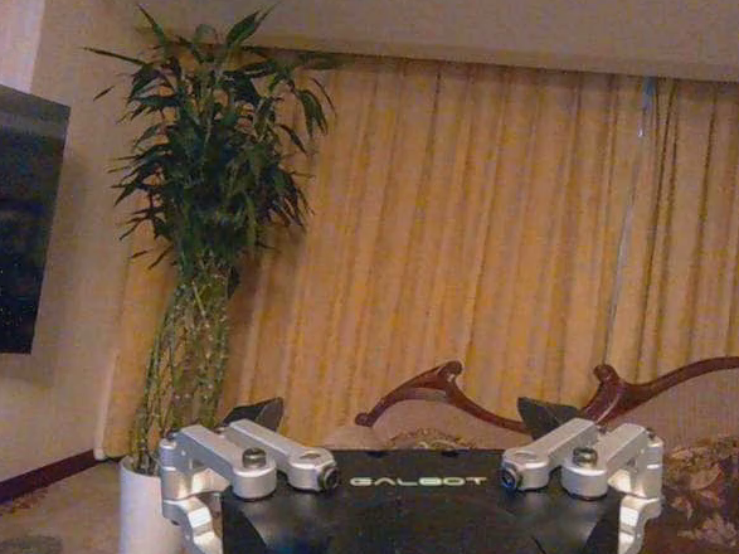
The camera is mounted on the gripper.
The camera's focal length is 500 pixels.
Are the camera and the spot at (45,208) more than 0.8 meters apart? Answer: yes
Are the camera and the spot at (450,402) more than 1.1 meters apart? Answer: yes
Are the camera and the spot at (448,146) more than 4.8 meters apart? Answer: no
Are the camera and the spot at (204,361) more than 1 meter apart? Answer: yes
